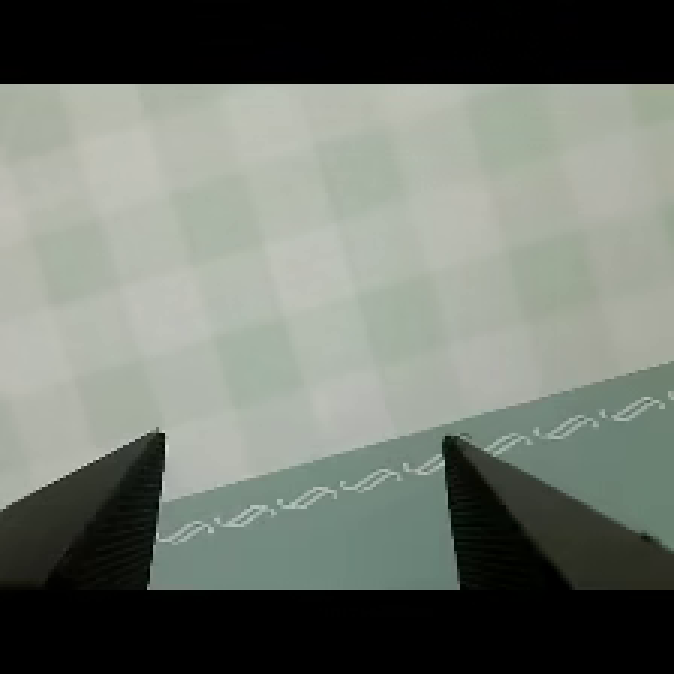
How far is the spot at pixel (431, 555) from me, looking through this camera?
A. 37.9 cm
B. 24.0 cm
A.
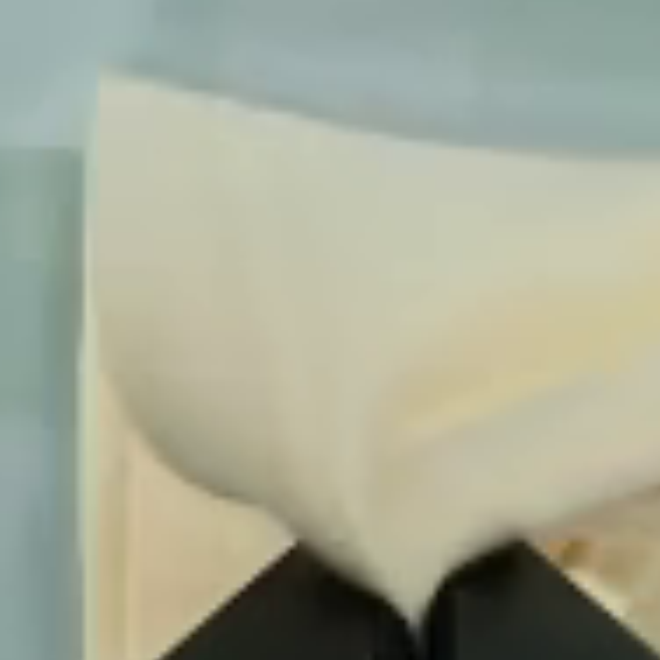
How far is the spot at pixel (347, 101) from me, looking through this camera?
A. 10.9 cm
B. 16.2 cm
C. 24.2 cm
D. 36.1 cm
C.
